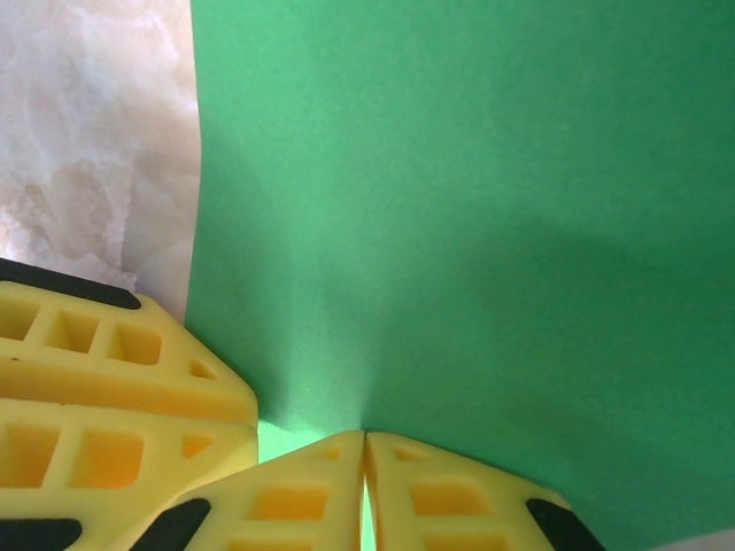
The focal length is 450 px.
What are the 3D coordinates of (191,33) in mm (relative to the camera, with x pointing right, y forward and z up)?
(-31, 80, 44)

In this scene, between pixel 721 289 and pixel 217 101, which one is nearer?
pixel 721 289

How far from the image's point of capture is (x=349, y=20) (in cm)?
6.5

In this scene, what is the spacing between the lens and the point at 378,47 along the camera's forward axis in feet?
0.210

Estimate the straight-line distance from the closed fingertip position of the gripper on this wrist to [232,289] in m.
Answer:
0.045

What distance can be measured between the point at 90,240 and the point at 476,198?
10.4cm

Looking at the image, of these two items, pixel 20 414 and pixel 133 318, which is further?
pixel 133 318

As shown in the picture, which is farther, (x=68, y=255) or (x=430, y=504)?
(x=68, y=255)

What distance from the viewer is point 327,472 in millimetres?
71

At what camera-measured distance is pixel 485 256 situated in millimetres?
66

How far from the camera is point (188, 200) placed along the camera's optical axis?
0.094m

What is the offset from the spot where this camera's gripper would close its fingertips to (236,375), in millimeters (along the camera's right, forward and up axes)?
(-30, 8, 14)

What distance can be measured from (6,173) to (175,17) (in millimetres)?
86

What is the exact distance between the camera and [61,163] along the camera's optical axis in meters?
0.113

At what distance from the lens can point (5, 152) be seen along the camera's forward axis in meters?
0.125

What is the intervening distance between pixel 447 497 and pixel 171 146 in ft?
0.274

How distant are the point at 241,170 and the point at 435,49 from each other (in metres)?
0.042

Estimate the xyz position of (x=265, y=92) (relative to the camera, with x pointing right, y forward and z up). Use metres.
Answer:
(-0.017, 0.076, 0.032)

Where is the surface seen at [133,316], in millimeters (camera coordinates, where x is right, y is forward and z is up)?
(-50, 96, -8)

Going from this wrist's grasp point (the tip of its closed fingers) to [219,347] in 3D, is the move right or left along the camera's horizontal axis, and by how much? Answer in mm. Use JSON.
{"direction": "left", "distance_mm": 35}

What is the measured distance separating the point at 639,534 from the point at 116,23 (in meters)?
0.128

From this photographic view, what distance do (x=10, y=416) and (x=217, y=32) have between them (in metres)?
0.071

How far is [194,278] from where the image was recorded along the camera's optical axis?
101 millimetres

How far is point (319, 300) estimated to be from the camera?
85 millimetres

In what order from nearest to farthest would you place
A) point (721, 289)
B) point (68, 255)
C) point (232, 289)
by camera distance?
point (721, 289), point (232, 289), point (68, 255)

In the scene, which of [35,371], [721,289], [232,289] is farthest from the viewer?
[232,289]

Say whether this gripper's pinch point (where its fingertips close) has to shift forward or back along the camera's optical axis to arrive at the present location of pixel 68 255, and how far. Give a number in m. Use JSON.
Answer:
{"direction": "forward", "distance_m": 0.033}
